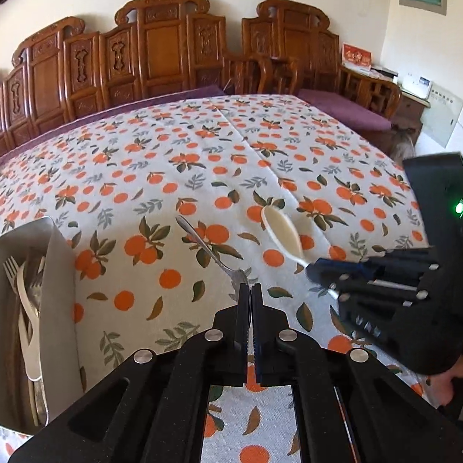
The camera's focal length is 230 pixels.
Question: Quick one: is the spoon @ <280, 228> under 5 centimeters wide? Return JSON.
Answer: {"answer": true}

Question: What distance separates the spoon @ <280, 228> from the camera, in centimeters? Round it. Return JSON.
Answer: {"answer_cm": 23}

